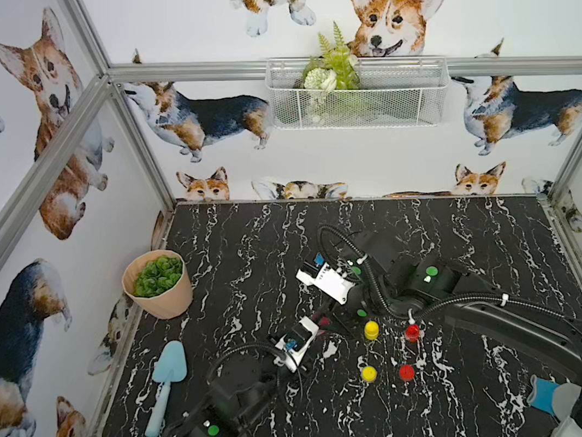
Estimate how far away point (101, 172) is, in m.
0.928
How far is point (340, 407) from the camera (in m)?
0.852
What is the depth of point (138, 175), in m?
1.128
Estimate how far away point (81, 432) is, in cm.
85.3
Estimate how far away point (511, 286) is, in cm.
104.4
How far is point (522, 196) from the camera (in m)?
1.270
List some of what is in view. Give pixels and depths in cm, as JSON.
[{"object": "green fern plant", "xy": [335, 68], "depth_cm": 84.0}, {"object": "beige paper plant pot", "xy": [166, 304], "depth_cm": 90.5}, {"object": "white wire mesh basket", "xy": [411, 90], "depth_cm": 86.3}, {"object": "green moss plant", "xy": [160, 273], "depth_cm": 92.7}]
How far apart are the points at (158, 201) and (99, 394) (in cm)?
54.9
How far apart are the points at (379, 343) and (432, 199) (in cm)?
51.4
